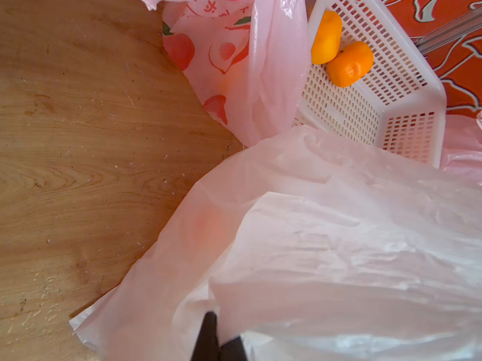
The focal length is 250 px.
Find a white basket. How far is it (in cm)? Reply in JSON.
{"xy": [388, 111], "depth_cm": 55.7}
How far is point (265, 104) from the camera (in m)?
0.31
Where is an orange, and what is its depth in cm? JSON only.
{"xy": [353, 62], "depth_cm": 43.2}
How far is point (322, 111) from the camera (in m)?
0.47
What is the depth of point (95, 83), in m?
0.30
